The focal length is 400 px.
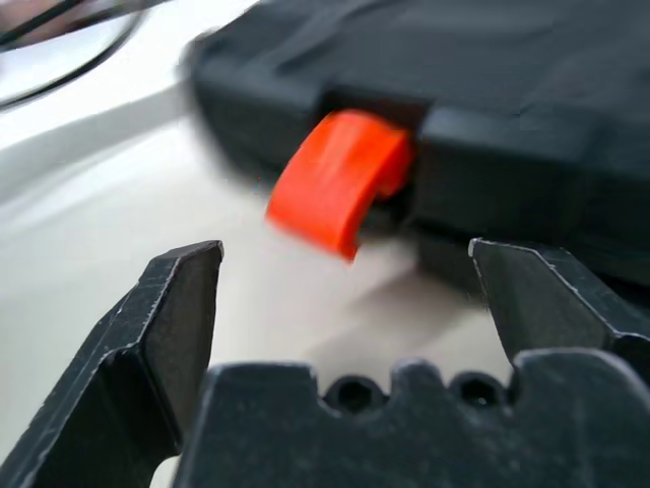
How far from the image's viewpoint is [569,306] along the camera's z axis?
6.6 centimetres

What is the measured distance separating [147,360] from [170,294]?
13 millimetres

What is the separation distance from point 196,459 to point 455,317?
0.109 m

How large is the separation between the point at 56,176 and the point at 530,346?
277mm

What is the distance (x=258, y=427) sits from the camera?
0.141 ft

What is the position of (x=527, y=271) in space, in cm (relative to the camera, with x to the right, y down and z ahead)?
(4.1, 0.6, 7.8)

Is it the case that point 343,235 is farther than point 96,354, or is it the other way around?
point 343,235

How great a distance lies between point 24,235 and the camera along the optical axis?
21.2 cm

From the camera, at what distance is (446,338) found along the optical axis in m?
0.128

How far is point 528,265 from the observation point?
0.078 meters

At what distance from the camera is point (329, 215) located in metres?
0.097

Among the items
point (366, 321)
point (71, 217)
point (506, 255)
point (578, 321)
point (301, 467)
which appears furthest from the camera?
point (71, 217)

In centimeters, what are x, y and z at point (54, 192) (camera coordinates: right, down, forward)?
(-15.9, -3.0, 23.7)

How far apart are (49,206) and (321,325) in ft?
0.612

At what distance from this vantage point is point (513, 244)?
84 millimetres

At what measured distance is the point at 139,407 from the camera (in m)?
0.061

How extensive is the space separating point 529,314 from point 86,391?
0.077 m

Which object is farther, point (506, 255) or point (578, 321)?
point (506, 255)

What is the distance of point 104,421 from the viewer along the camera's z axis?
0.056 m

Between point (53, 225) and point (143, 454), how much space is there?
196mm

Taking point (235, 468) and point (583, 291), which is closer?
point (235, 468)

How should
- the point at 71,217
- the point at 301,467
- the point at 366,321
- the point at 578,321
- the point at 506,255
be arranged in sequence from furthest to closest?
the point at 71,217
the point at 366,321
the point at 506,255
the point at 578,321
the point at 301,467

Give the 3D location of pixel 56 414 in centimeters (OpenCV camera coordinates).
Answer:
(-3.5, 2.3, 5.2)
